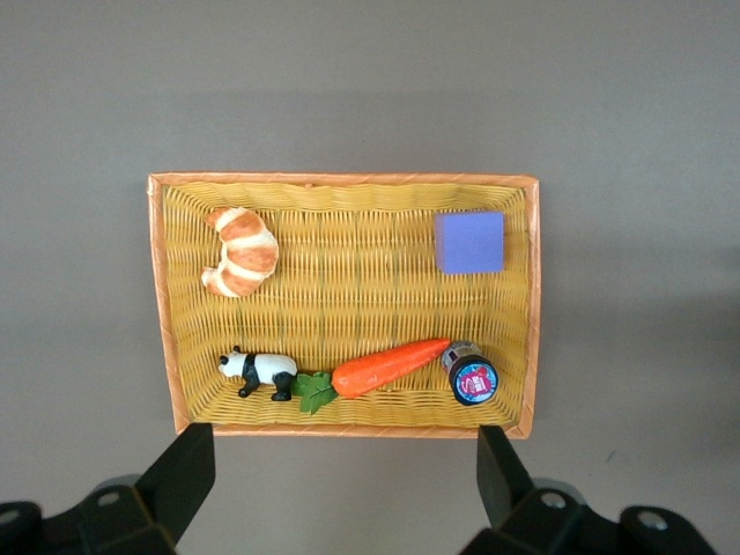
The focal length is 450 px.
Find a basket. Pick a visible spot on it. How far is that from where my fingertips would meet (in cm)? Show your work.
Where the fingertips would meet: at (345, 451), depth ~ 16.4 cm
Basket: at (359, 288), depth ~ 52.4 cm
Forward = object depth - fingertip depth = 52.4 - 16.4 = 36.0 cm
Right of the fingertips ~ -0.7 cm
Down from the fingertips ~ -5.5 cm
Distance = sqrt(forward**2 + right**2 + down**2) = sqrt(36.0**2 + (-0.7)**2 + (-5.5)**2) = 36.4 cm
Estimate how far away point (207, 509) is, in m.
0.581
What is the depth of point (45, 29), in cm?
48.2
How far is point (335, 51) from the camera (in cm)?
48.6
